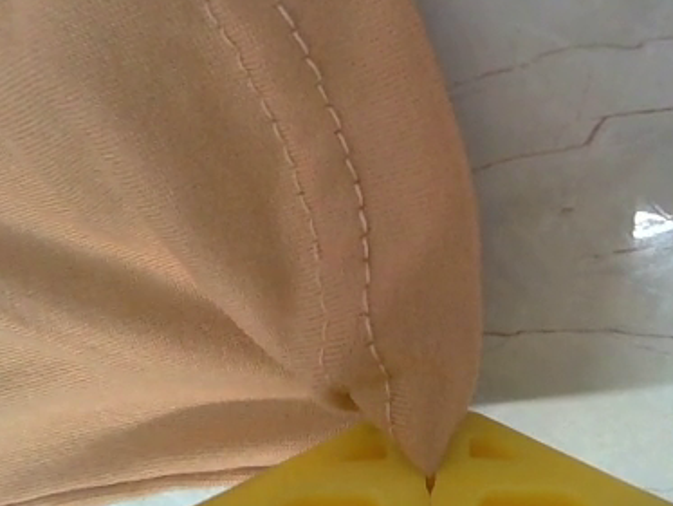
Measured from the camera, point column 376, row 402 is 8.5 cm away.
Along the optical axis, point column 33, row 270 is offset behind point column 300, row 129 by 2.5 cm.
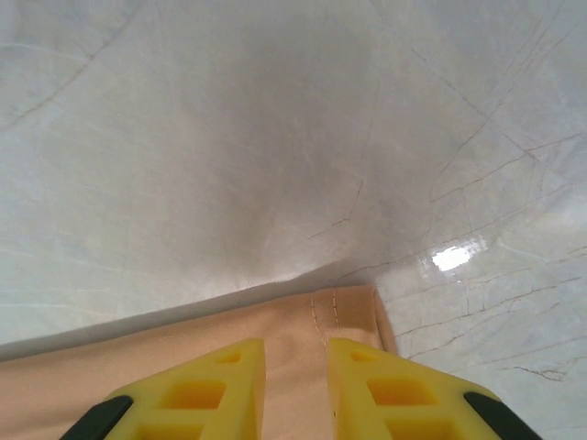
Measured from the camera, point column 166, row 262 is 10.8 cm away.
